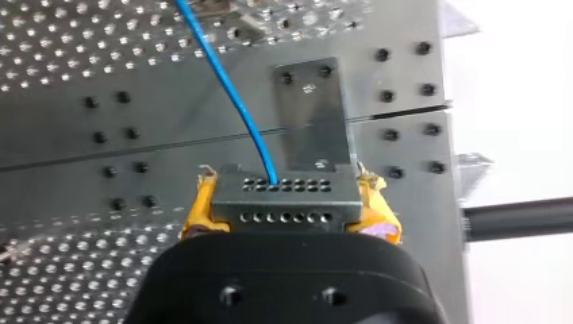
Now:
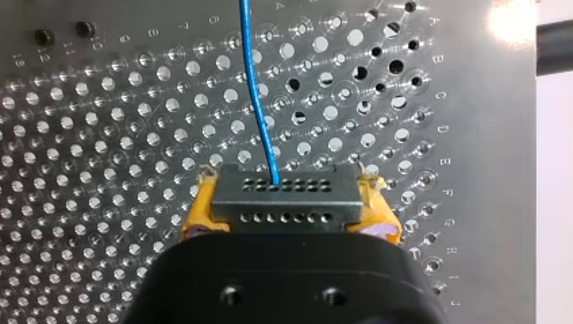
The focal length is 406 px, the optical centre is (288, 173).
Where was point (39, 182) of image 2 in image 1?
[96, 303]
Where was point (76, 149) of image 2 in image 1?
[129, 280]
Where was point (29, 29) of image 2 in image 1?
[105, 196]
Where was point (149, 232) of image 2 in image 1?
out of view
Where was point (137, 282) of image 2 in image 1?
out of view
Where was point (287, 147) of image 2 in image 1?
hidden
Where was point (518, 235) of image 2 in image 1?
out of view
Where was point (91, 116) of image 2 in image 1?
[144, 258]
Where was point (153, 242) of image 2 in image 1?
out of view
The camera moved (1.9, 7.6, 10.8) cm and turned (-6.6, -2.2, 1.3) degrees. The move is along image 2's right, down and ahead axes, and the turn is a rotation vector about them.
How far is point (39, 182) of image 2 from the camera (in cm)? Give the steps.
In image 1: (96, 303)
Lens distortion: small
Corrected for the turn = (96, 303) rotated by (6.6, 2.2, -1.3) degrees = (122, 255)
Parallax in x = 122 - 39 = 83 px
Pixels from centre = 122 - 288 = -166 px
Depth = (focal length · move right - pixels from centre · move ahead) / parallax = (406 · 1.9 - (-166) · 10.8) / 83 = (771.4 - (-1792.8)) / 83 = 2564.2 / 83 = 30.9 cm
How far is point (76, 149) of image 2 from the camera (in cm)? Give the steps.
In image 1: (129, 280)
Lens distortion: small
Corrected for the turn = (129, 280) rotated by (6.6, 2.2, -1.3) degrees = (152, 233)
Parallax in y = 233 - 149 = 84 px
Pixels from centre = 233 - 173 = 60 px
Depth = (focal length · move down - pixels from centre · move ahead) / parallax = (406 · 7.6 - 60 · 10.8) / 84 = (3085.6 - 648) / 84 = 2437.6 / 84 = 29.0 cm
